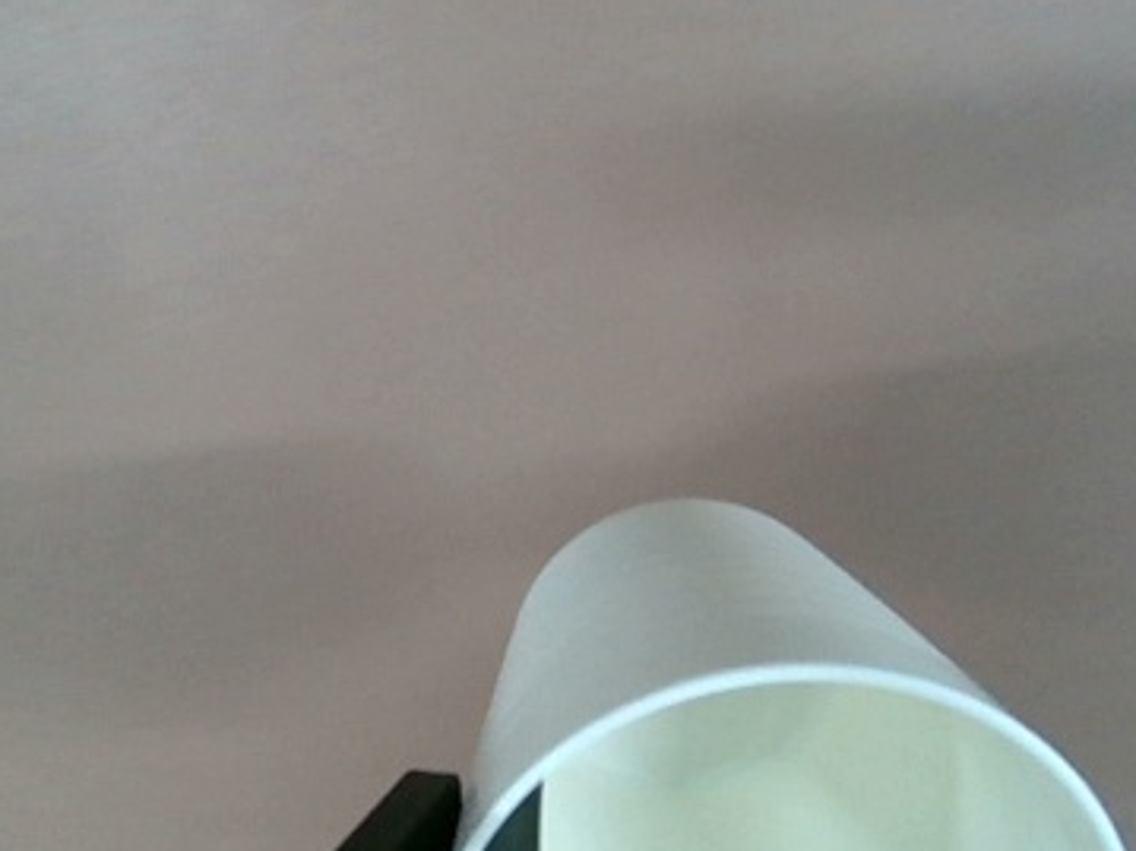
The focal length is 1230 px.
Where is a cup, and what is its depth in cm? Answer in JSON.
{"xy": [748, 748], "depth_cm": 22.2}
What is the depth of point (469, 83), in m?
0.31
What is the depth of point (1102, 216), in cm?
32.6
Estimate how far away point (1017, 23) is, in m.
0.31
